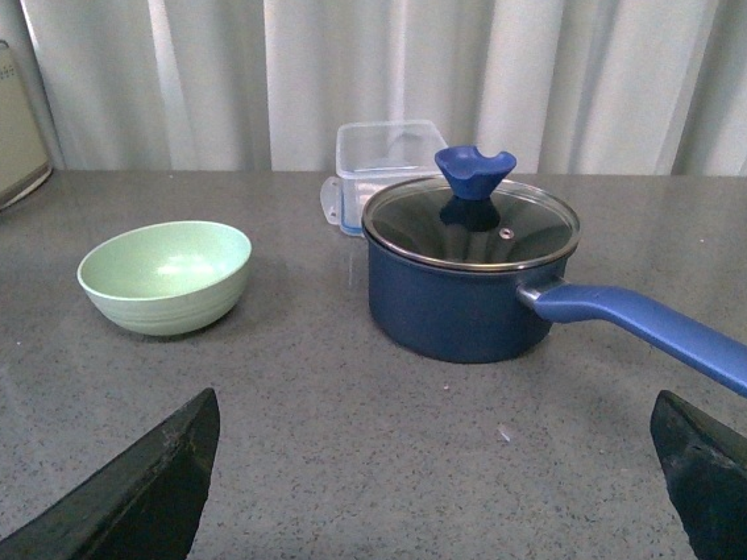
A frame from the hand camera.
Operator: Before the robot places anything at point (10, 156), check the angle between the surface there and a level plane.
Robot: 90°.
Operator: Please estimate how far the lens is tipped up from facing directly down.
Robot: 59°.
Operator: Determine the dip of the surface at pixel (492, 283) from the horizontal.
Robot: 84°.
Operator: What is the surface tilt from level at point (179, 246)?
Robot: 69°.
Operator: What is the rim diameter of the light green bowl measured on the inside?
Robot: 127 mm.
